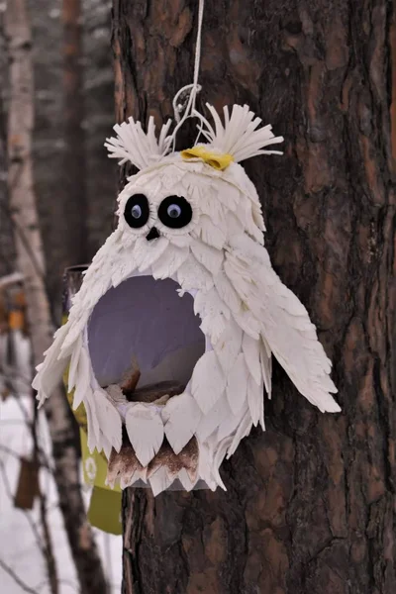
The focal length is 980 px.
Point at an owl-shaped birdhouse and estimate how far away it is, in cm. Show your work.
Pixel: (182, 313)
Edge pixels: (158, 491), (209, 108)
Size in pixels = sqrt((209 - 158)**2 + (491 - 108)**2) = 386 px
Physical size ~ 35.2 cm
Distance from the camera = focal length * physical size / size in pixels = 980 * 35.2 / 386 = 89.4 cm
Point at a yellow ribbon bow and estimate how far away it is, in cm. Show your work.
Pixel: (208, 157)
Edge pixels: (182, 150), (231, 162)
Size in pixels = sqrt((231 - 182)**2 + (162 - 150)**2) = 50 px
Physical size ~ 4.6 cm
Distance from the camera = focal length * physical size / size in pixels = 980 * 4.6 / 50 = 90.2 cm
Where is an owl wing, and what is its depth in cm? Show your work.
Pixel: (281, 324)
Edge pixels: (234, 239), (331, 411)
Size in pixels = sqrt((331 - 234)**2 + (411 - 239)**2) = 197 px
Physical size ~ 18.1 cm
Distance from the camera = focal length * physical size / size in pixels = 980 * 18.1 / 197 = 90.0 cm
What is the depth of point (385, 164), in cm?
95.9
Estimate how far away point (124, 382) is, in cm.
90.6
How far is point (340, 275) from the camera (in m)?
0.952
